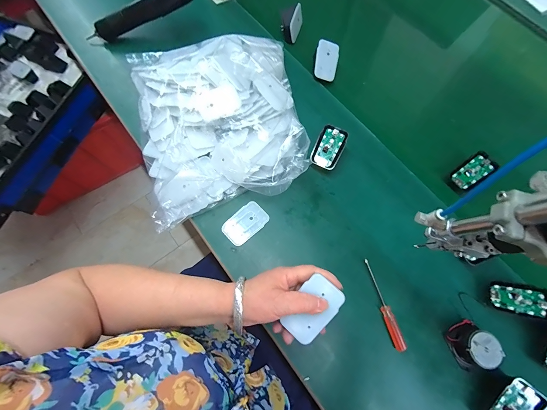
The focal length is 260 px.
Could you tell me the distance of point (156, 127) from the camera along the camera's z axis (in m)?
0.430

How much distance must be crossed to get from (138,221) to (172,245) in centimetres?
18.7

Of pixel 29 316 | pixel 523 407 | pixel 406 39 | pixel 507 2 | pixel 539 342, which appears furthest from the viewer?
pixel 406 39

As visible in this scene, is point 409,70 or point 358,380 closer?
point 358,380

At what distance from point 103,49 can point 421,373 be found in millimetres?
775

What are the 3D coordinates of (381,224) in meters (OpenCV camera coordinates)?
(0.171, 0.031, 0.409)

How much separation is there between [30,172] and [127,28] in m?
0.512

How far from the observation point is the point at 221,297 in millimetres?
293

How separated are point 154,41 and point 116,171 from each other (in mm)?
790

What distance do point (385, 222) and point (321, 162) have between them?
5.51 inches

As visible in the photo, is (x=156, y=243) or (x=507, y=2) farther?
(x=156, y=243)

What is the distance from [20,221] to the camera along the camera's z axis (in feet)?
3.606

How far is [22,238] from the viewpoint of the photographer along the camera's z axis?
1121 millimetres

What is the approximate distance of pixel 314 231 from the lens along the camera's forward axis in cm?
41.2

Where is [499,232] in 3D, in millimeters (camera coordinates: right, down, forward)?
(139, 17, 160)

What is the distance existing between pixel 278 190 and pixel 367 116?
110.9 centimetres

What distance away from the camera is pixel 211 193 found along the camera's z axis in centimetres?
39.8

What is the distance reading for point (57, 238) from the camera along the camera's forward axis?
3.711ft

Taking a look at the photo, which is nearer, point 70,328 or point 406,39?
point 70,328

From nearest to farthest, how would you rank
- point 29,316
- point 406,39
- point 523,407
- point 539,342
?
1. point 29,316
2. point 523,407
3. point 539,342
4. point 406,39

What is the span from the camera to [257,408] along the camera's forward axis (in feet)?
0.961

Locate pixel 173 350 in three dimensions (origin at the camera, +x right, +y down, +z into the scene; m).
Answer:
(-0.101, 0.146, 0.260)

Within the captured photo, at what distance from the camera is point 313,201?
0.426 meters
